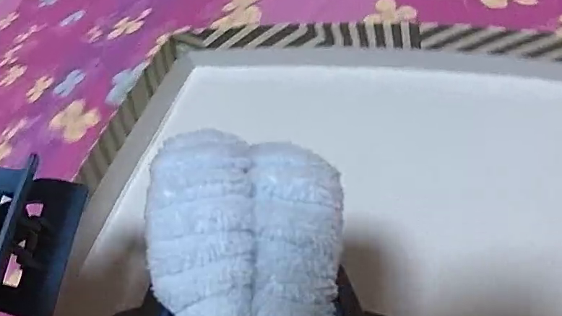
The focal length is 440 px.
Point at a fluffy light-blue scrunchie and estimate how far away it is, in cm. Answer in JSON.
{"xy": [248, 261], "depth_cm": 9.4}
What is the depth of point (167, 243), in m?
0.098
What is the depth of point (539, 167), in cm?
19.5
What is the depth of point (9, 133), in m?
0.408
